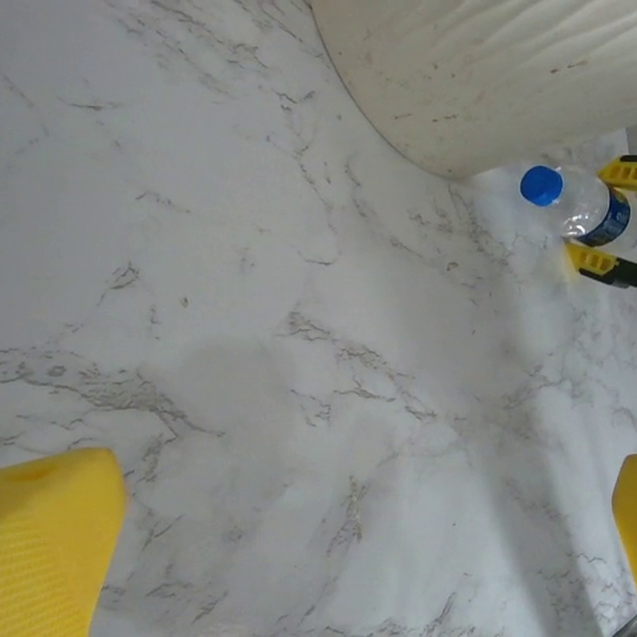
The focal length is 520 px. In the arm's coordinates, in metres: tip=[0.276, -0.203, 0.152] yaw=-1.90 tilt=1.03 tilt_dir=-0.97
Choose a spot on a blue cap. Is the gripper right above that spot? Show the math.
Blue cap: pixel (540, 182)
Going straight down, the gripper lands at: (101, 455)
Gap right in the picture ~ 0.303 m
Gap up in the picture ~ 0.215 m
Picture right, in the arm's axes = (cos(yaw), sin(yaw)) = (cos(-1.90), sin(-1.90)) = (-0.323, -0.946)
Picture up, in the arm's axes = (-sin(yaw), cos(yaw)) = (0.946, -0.323)
Move = gap right * picture right + gap up * picture up = 0.303 * (-0.323, -0.946) + 0.215 * (0.946, -0.323) = (0.106, -0.356) m
Target = tip + move = (0.276, -0.203) + (0.106, -0.356) = (0.382, -0.559) m
Length of the move = sqrt(0.106**2 + (-0.356)**2) = 0.371 m
Lined up (within 0.02 m)? 0.371 >= 0.02, so no
